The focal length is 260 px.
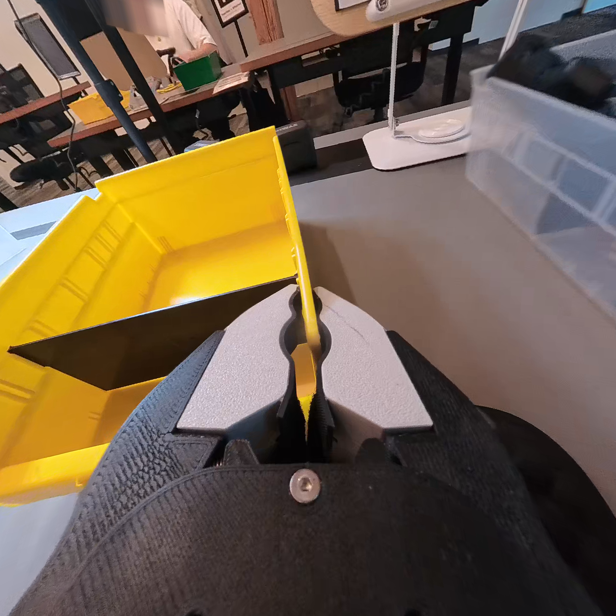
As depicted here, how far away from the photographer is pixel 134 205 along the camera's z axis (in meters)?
0.31

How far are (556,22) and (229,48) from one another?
156.70 inches

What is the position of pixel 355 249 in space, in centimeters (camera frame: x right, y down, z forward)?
(5.2, -6.3, 27.8)

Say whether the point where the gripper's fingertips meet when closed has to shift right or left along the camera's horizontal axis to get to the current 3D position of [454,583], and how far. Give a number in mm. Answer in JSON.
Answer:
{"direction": "right", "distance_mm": 22}

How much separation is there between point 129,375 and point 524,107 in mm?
367

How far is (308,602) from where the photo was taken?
0.121 feet

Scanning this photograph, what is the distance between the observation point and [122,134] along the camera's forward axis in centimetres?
168.6

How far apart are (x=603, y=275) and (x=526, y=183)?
3.74 inches

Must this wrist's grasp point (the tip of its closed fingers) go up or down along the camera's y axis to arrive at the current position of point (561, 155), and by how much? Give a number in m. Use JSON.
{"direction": "up", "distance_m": 0.094}

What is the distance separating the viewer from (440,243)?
257mm

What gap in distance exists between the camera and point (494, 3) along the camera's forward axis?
302.1cm

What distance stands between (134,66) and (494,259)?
1.51 meters

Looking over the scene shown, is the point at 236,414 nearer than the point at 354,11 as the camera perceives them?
Yes

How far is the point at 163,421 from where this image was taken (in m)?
0.07

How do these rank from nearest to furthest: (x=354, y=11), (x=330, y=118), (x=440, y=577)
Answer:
(x=440, y=577), (x=354, y=11), (x=330, y=118)

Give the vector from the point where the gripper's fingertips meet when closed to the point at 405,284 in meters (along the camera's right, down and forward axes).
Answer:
(0.088, -0.012, 0.090)

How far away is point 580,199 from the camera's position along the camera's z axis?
0.560 ft

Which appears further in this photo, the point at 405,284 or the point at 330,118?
the point at 330,118

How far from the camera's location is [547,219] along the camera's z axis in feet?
0.67

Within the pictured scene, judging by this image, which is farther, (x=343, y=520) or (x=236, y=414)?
(x=236, y=414)

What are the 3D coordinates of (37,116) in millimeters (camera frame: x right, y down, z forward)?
(-1671, -1179, 1595)

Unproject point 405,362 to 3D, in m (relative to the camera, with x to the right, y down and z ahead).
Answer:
(0.031, 0.017, 0.082)

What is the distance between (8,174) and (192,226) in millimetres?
5684

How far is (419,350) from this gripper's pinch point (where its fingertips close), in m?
0.10

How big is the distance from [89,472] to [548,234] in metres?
0.35

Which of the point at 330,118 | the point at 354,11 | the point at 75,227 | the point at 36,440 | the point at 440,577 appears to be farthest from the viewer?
the point at 330,118

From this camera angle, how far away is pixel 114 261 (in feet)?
0.90
